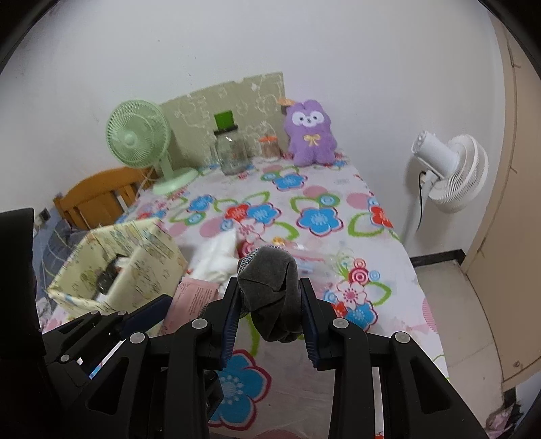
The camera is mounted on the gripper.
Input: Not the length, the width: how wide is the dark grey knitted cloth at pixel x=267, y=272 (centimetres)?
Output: 2.8 centimetres
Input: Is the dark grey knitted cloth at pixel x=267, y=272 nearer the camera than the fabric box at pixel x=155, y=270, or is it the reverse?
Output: The dark grey knitted cloth
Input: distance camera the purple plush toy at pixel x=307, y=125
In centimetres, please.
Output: 51.6 centimetres
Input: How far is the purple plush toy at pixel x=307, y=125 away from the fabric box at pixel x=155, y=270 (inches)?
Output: 20.0 inches
